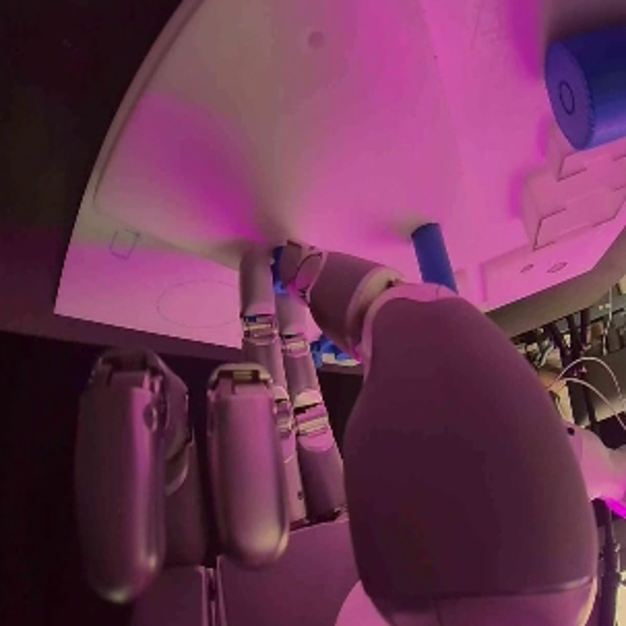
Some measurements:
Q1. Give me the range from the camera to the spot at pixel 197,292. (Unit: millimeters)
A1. I'd say 178 mm.

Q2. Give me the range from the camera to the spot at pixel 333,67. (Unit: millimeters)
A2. I'd say 70 mm.

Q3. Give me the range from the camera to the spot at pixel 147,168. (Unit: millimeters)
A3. I'd say 84 mm.

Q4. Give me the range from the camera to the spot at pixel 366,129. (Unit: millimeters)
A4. I'd say 89 mm.

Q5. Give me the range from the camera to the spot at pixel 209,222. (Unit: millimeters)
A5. I'd say 110 mm.

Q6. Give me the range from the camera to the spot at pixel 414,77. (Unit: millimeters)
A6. I'd say 74 mm.

